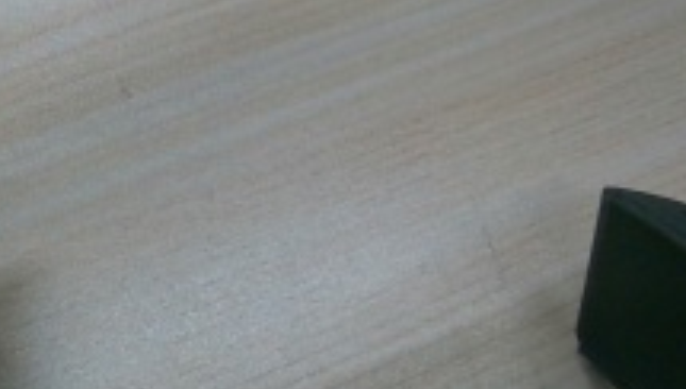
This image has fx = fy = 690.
Pixel (x=11, y=186) — depth (centimetres)? Roughly is fine. Use a full sentence.

The estimated depth of pixel (x=11, y=186) from the camera is 12cm.

Which of these is closer to the viewer: pixel (x=681, y=113) or pixel (x=623, y=307)? Use a full sentence.

Of pixel (x=681, y=113) and pixel (x=623, y=307), the one in front from the camera's view is pixel (x=623, y=307).

please estimate depth for pixel (x=336, y=345)
Report lengths in centimetres. Roughly is fine. Use a full sentence.

From where the picture was taken, pixel (x=336, y=345) is about 12cm away.

Pixel (x=327, y=164) — depth (centimetres)? Roughly is fine. Use a full sentence.

Pixel (x=327, y=164) has a depth from the camera of 13cm.

Depth reading at pixel (x=301, y=189) (centimetres)? Roughly is fine. Use a full sentence.

The camera's distance to pixel (x=301, y=189) comes out to 13cm.

How far into the scene is pixel (x=208, y=234), counting from the camera (centimetres)? Roughly is fine. Use a full sentence.

The camera's distance to pixel (x=208, y=234) comes out to 12cm.

